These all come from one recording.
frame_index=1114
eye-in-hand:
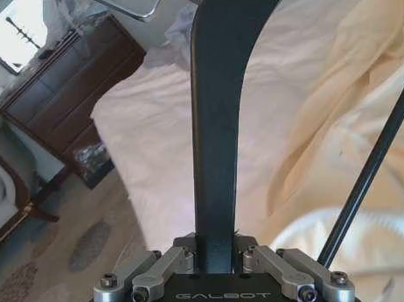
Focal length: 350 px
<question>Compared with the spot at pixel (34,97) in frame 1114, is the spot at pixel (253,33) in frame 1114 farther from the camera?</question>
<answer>No.</answer>
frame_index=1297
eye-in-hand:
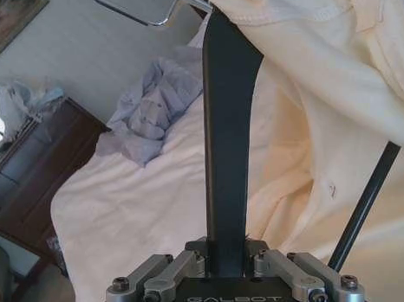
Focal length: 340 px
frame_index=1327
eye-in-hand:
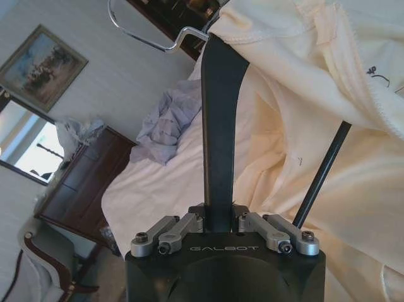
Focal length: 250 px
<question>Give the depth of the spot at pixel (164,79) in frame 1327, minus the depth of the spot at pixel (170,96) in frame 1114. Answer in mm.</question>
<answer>2397 mm.</answer>
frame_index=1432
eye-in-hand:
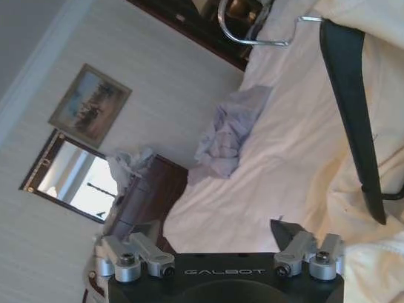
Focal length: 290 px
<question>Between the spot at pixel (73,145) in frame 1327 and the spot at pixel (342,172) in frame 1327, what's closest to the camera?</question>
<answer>The spot at pixel (342,172) in frame 1327.</answer>
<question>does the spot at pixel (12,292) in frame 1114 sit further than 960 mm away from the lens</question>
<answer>Yes.</answer>
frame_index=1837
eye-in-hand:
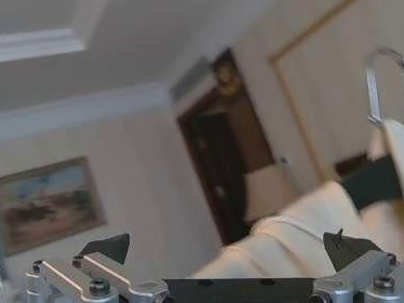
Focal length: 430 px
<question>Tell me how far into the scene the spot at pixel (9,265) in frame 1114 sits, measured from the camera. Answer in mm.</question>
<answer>Approximately 2593 mm.</answer>
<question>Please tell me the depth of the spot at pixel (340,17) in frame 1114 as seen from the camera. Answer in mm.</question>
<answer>Approximately 634 mm.</answer>
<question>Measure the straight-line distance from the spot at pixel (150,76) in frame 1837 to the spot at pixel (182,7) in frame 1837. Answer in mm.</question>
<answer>Approximately 1080 mm.</answer>
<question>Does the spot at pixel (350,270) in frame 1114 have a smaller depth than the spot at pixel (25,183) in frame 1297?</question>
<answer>Yes.</answer>
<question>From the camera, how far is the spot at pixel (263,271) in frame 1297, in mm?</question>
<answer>Approximately 171 mm.</answer>
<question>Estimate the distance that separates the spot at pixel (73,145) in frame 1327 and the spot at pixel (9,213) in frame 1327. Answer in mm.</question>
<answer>Approximately 1017 mm.</answer>
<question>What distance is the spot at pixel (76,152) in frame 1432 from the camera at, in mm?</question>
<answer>Approximately 3105 mm.</answer>
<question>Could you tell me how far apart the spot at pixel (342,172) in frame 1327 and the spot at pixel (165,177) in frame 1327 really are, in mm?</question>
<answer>Approximately 592 mm.</answer>
